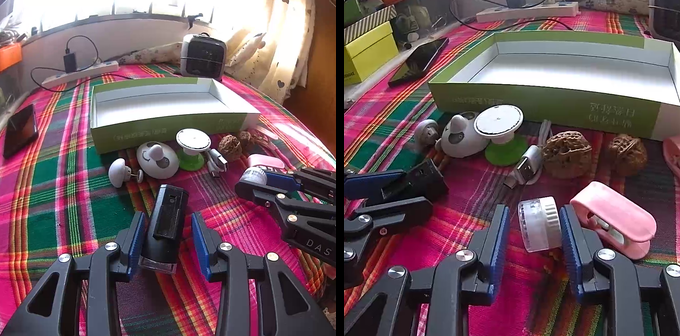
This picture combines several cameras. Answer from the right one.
Input: For a two-finger grasp, how wide is the small white round jar at 540,225?
Output: 0.7in
Input: the small white round jar at 540,225 or the box at 553,102 nearer to camera
Output: the small white round jar
